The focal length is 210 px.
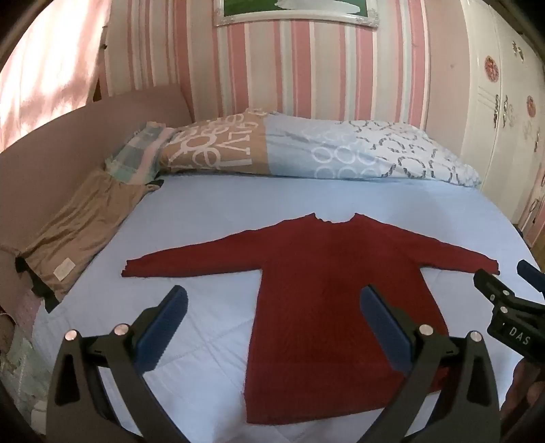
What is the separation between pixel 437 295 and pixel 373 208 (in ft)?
1.28

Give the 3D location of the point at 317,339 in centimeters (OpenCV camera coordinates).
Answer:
(8.3, 21.2, 34.0)

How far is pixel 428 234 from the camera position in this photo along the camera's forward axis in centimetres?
56.6

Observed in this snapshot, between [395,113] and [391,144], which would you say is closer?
[391,144]

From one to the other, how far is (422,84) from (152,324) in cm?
220.8

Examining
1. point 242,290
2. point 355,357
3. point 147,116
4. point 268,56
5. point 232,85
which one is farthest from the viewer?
point 232,85

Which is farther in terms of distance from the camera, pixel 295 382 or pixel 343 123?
pixel 343 123

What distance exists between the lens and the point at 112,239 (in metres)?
0.60

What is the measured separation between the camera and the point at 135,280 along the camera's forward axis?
18.20 inches

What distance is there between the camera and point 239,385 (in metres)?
0.28

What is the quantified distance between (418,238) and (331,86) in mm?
1468

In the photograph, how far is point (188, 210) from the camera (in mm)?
729

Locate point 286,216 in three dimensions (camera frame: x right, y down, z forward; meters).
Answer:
(0.046, -0.025, 0.675)

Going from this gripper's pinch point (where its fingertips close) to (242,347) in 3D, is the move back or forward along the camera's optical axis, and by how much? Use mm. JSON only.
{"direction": "forward", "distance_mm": 213}

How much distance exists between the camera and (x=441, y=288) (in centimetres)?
40.0

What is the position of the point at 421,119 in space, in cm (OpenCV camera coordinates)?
(138.5, -97.0, 140.5)

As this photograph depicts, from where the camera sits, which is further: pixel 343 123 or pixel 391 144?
pixel 343 123

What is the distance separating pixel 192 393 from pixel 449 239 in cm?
84.5

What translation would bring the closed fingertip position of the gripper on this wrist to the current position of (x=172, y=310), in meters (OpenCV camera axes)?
(-0.049, 0.008, -0.041)

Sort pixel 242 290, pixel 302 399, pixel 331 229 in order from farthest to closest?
1. pixel 331 229
2. pixel 242 290
3. pixel 302 399

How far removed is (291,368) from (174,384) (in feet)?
0.72

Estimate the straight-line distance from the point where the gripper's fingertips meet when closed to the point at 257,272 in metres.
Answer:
0.38

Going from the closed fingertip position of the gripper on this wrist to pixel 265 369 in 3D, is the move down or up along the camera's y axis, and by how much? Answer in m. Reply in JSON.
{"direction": "down", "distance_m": 0.213}

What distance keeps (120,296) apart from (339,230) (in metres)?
0.64

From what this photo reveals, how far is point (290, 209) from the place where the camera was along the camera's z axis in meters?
0.71

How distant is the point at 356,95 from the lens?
1429 mm

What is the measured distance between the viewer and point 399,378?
0.24m
